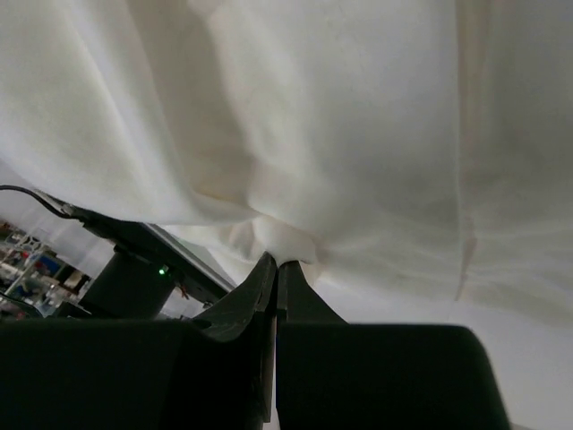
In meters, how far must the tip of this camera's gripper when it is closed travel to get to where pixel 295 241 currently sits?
0.011

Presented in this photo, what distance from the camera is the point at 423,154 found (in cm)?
10.6

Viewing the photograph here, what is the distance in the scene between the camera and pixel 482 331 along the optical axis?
7.41 inches

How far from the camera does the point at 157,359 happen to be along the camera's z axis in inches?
1.23

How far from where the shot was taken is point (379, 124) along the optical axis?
101 millimetres

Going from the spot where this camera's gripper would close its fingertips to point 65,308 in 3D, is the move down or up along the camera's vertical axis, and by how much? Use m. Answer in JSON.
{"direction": "down", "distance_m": 0.055}

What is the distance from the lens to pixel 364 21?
0.077 meters

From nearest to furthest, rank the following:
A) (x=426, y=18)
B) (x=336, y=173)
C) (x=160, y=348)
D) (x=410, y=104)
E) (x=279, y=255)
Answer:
(x=160, y=348) < (x=426, y=18) < (x=410, y=104) < (x=336, y=173) < (x=279, y=255)

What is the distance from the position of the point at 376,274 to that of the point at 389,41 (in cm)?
12.2

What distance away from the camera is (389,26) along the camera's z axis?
0.075 metres

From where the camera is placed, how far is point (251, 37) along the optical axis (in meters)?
0.094

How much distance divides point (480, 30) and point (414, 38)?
0.013 meters

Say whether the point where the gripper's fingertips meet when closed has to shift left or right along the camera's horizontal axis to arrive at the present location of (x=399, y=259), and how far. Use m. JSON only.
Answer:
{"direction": "right", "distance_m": 0.053}

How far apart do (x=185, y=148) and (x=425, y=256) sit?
0.352 ft

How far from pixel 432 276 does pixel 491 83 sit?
0.100m

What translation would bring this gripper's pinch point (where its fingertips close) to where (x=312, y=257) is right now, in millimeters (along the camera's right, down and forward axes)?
(14, 2, 18)

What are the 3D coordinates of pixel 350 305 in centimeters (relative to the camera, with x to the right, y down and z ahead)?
(3.5, 5.9, 22.2)

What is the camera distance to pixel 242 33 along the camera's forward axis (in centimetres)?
9.4

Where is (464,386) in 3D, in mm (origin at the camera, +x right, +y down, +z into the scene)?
(15, 15, 30)

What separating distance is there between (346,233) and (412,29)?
9.3cm

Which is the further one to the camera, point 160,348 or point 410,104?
point 410,104

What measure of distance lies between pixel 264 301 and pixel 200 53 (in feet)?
0.248

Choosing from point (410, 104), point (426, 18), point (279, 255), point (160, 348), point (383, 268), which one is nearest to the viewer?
point (160, 348)

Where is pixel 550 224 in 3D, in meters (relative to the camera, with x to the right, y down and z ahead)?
(0.079, 0.004, 0.107)

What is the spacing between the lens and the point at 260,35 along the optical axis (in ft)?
0.302

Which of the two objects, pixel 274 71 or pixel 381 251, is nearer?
pixel 274 71

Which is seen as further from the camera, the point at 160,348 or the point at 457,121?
the point at 457,121
